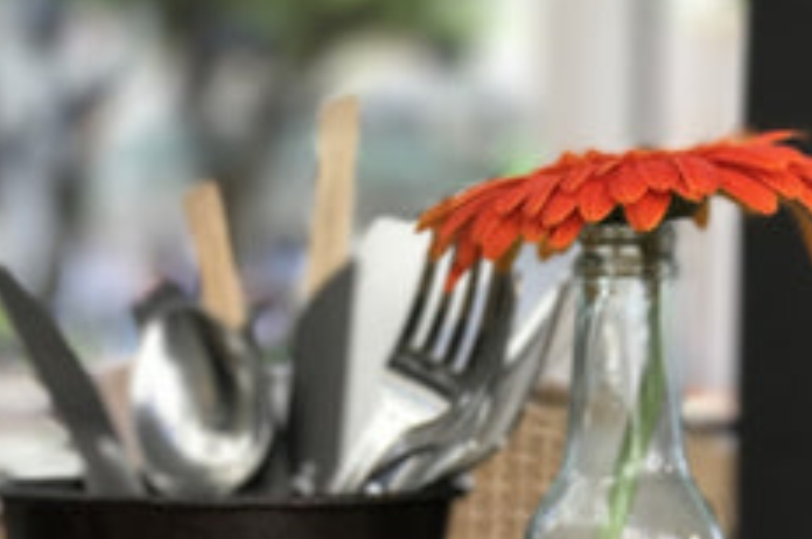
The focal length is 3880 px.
Input: Distance between the fork at (432, 365) and point (288, 435) please
Tell me briefly.
Output: Somewhere around 5.6 cm.
Input: Depth reading at the fork at (432, 365)? Tell me briefly.
Output: 107.9 cm from the camera.
Input: Can you measure point (85, 467) to point (404, 274)? Tell me briefly.
Output: roughly 10.6 cm
